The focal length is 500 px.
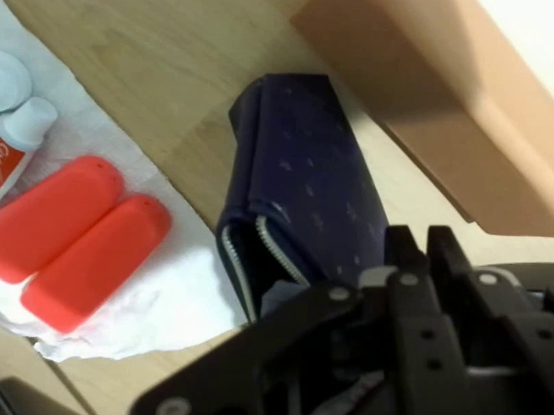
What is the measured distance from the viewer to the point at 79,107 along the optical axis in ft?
0.956

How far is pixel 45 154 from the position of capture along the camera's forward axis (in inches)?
12.14

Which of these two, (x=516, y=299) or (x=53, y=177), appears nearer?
(x=516, y=299)

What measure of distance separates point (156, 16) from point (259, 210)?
0.147 metres

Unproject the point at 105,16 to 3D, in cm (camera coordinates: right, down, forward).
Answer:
(-8.7, -9.8, 26.8)

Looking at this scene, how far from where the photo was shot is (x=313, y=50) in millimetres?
260

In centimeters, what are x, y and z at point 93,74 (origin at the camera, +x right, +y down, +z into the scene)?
(-9.8, -7.2, 28.4)

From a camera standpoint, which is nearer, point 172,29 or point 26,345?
point 172,29

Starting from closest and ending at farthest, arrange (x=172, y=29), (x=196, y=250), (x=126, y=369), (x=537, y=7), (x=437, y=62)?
(x=437, y=62)
(x=537, y=7)
(x=172, y=29)
(x=196, y=250)
(x=126, y=369)

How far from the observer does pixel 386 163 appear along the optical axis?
283 millimetres

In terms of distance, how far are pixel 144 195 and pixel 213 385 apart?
0.231m

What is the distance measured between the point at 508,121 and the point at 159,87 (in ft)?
0.594

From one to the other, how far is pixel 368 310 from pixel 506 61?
0.164 m

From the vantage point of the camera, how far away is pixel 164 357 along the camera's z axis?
38.2 cm

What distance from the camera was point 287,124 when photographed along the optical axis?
0.716ft

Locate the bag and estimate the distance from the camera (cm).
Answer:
(311, 182), 20.3 cm

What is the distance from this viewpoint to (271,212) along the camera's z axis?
0.560ft

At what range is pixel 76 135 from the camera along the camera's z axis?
11.80 inches
